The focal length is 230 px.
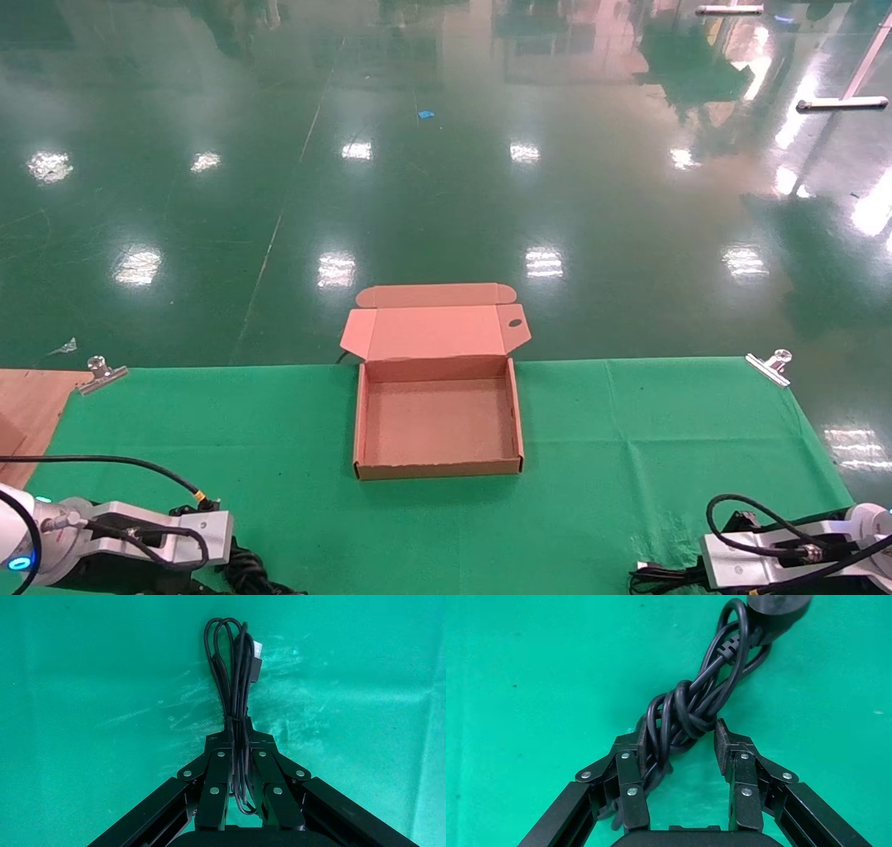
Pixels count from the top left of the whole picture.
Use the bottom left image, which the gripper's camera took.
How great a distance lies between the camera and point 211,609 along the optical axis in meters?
0.173

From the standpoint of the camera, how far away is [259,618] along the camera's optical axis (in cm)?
18.1

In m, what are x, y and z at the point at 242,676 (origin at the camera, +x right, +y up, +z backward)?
(0.013, 0.033, -0.158)

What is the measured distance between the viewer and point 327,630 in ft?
0.632

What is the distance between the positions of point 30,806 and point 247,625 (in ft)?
0.694

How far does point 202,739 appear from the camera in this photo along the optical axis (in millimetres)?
186

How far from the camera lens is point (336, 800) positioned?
0.278ft

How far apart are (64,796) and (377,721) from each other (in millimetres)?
276

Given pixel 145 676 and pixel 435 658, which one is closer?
pixel 145 676

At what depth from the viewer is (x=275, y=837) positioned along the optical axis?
0.064 m

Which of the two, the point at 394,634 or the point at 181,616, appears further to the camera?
the point at 394,634

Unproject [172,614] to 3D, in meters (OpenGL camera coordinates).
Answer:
(-0.039, 0.080, -0.168)

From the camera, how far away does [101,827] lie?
0.181m

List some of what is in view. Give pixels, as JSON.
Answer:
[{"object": "thin coiled cable", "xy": [234, 664]}]

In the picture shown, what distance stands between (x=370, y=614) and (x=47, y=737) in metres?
0.278

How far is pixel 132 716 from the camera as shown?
6.84 inches

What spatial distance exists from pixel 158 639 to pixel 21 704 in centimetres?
10.6
